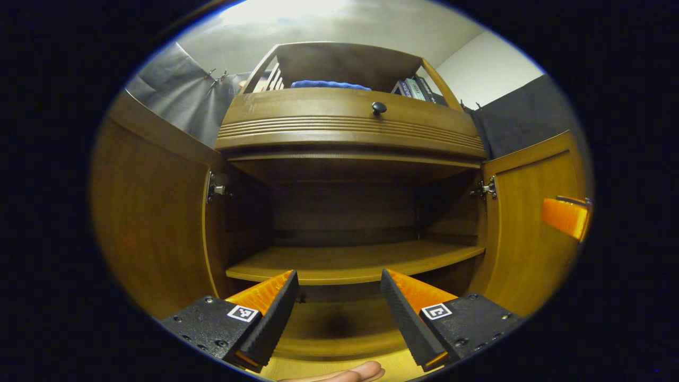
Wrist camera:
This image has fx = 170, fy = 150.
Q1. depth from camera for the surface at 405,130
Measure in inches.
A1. 9.4 inches

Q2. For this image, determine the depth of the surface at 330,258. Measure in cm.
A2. 32.3 centimeters

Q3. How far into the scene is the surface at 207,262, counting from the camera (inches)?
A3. 6.3 inches

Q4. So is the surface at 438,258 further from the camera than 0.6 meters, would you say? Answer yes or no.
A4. No

